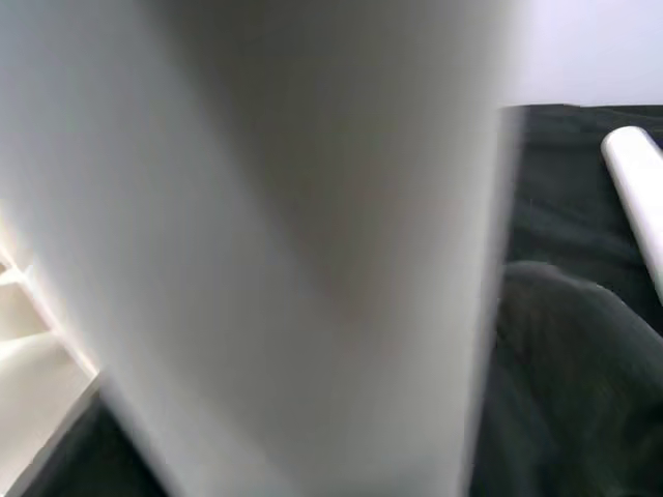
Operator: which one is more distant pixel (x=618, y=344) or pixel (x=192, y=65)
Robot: pixel (x=192, y=65)
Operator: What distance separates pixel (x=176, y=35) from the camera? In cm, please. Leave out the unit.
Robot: 11.7
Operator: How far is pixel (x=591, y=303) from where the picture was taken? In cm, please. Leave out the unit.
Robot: 7.1
